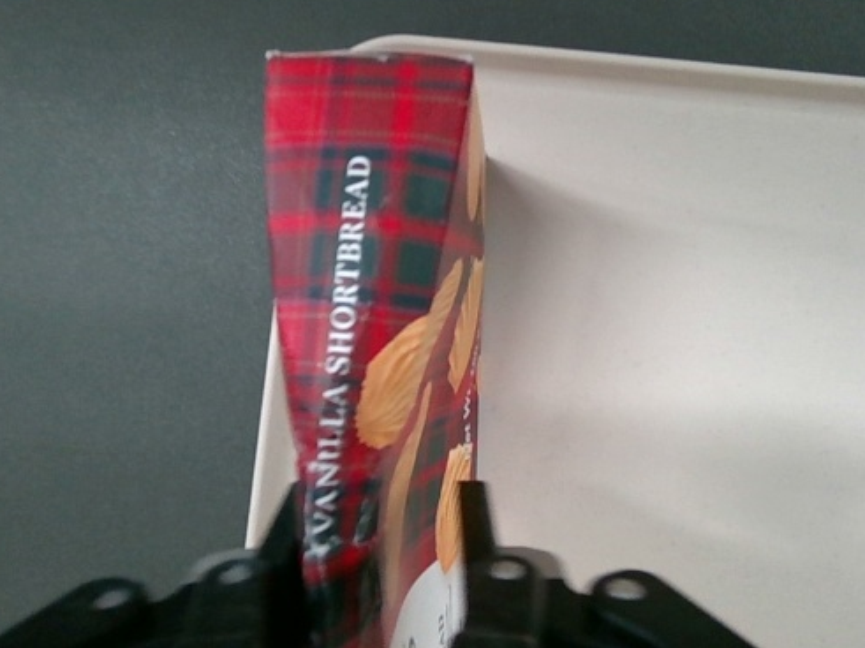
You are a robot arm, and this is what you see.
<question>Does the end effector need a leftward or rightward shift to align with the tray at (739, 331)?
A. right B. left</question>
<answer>A. right</answer>
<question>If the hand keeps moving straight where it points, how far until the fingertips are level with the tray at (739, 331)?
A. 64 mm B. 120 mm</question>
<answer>A. 64 mm</answer>
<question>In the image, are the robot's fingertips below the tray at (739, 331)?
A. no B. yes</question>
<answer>B. yes</answer>
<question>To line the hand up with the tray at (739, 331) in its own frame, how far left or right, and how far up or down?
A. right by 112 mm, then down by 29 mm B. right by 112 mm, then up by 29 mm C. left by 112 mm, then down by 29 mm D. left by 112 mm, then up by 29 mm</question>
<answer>B. right by 112 mm, then up by 29 mm</answer>
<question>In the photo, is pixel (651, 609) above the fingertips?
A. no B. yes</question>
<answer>A. no</answer>
